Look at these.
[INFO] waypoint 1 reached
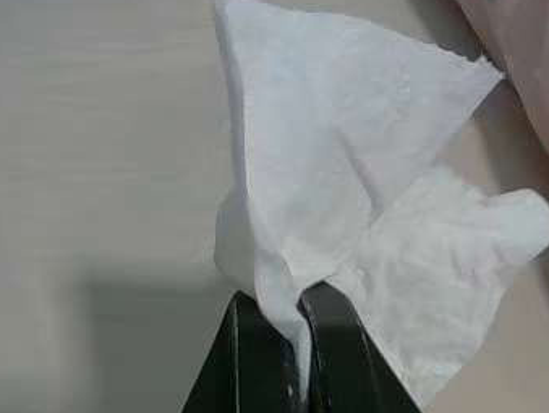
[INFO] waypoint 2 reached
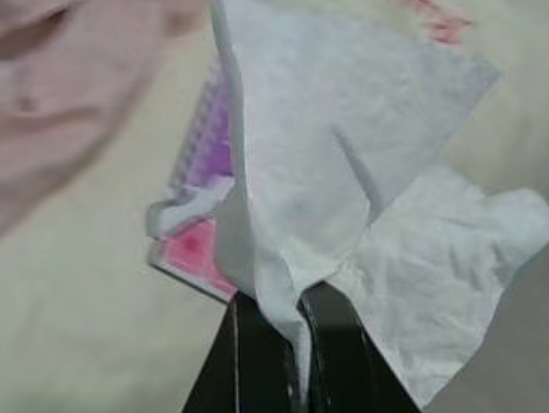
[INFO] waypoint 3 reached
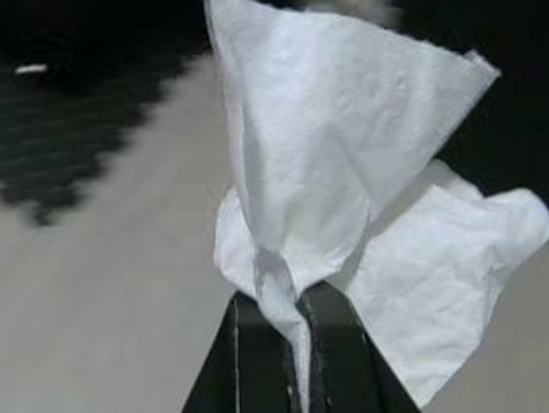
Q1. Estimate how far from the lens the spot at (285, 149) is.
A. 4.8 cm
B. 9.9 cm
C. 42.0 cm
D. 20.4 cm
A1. B.

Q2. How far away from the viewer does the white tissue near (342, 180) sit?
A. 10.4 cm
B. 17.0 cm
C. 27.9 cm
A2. A.

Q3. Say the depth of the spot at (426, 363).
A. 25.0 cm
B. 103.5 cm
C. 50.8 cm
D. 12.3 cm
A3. D.

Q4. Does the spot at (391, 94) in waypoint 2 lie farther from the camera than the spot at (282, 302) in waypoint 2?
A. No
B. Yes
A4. B.

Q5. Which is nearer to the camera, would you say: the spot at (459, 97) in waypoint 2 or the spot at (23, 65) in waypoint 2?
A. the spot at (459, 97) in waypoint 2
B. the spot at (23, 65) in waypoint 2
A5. A.

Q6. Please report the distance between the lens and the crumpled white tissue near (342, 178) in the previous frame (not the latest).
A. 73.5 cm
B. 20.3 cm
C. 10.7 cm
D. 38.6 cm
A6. C.

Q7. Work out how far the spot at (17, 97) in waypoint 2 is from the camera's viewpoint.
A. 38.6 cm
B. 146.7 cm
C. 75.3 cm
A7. A.

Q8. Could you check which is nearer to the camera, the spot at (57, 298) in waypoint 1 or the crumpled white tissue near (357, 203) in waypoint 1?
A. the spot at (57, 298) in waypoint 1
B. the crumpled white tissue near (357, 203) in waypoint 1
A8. B.

